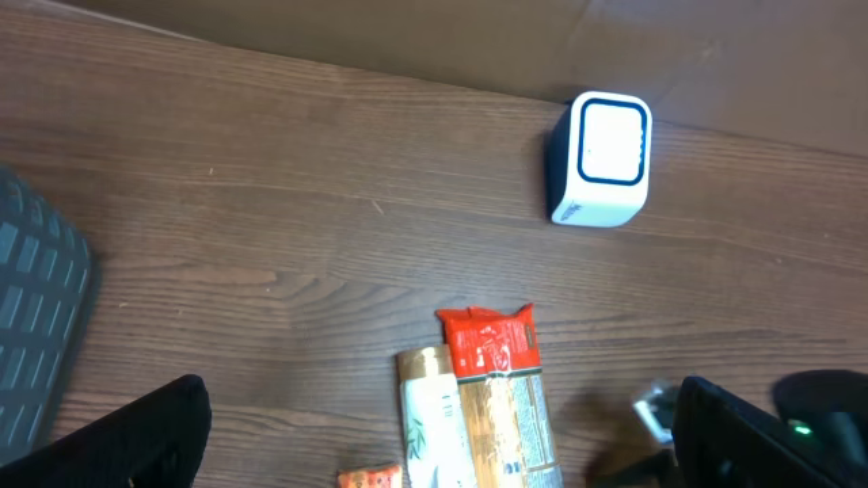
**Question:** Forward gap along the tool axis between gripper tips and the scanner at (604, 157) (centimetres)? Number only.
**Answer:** 36.8

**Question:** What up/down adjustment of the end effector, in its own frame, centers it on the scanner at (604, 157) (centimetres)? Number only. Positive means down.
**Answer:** 4.4

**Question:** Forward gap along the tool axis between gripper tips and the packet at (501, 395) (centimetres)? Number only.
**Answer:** 22.1

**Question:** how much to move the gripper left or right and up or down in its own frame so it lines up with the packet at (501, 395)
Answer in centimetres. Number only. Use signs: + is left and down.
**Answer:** [-5.7, 21.8]

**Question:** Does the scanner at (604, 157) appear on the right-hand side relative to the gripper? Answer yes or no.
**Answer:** yes

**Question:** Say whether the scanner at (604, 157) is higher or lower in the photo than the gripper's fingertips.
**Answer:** higher

